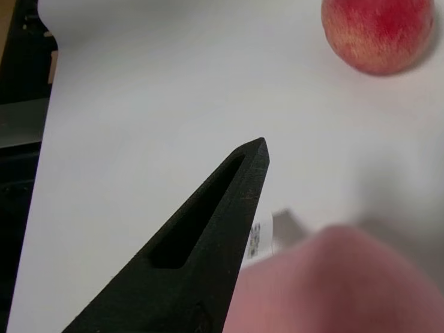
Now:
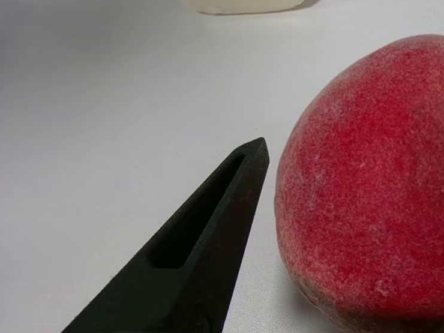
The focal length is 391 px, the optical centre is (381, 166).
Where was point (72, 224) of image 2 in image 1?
[198, 92]
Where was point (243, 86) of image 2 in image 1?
[268, 12]
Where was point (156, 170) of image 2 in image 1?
[235, 59]
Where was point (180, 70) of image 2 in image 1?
[228, 12]
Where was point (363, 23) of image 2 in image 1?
out of view
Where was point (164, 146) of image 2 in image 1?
[235, 47]
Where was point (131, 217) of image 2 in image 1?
[231, 81]
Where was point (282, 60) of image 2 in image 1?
out of view
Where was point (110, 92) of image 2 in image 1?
[189, 30]
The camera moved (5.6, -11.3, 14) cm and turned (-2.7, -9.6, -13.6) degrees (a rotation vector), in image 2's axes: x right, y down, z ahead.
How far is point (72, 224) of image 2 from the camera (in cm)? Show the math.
In image 1: (198, 92)
Lens distortion: small
Without the rotation = (198, 92) rotated by (2.7, 9.6, 13.6) degrees = (294, 46)
Parallax in x = 294 − 72 = 222 px
Pixels from centre = 294 − 381 = -87 px
Depth = (focal length × move right − pixels from centre × move ahead) ÷ parallax = (391 × 5.6 − (-87) × 14) ÷ 222 = (2189.6 − (-1218)) ÷ 222 = 3407.6 ÷ 222 = 15.3 cm
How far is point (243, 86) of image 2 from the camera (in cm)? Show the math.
In image 1: (268, 12)
Lens distortion: small
Without the rotation = (268, 12) rotated by (2.7, 9.6, 13.6) degrees = (375, -20)
Parallax in x = 375 − 243 = 132 px
Pixels from centre = 375 − 381 = -6 px
Depth = (focal length × move right − pixels from centre × move ahead) ÷ parallax = (391 × 5.6 − (-6) × 14) ÷ 132 = (2189.6 − (-84)) ÷ 132 = 2273.6 ÷ 132 = 17.2 cm
